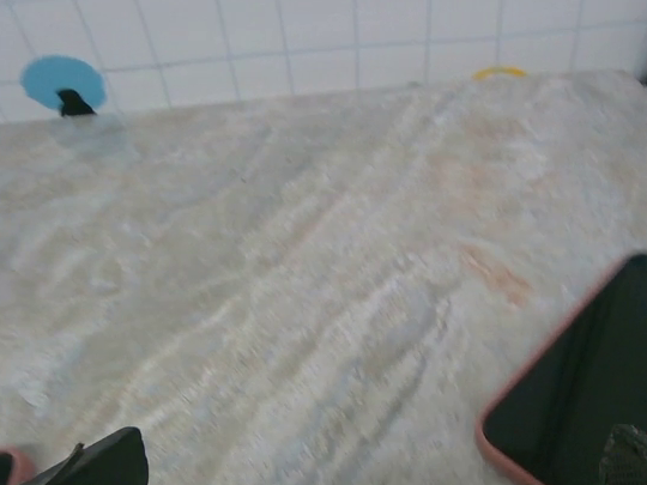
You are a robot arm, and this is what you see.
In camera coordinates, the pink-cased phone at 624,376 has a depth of 19.1 centimeters.
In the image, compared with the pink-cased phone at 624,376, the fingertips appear lower.
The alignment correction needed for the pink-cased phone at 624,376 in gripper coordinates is 10.3 centimeters right and 4.6 centimeters down.
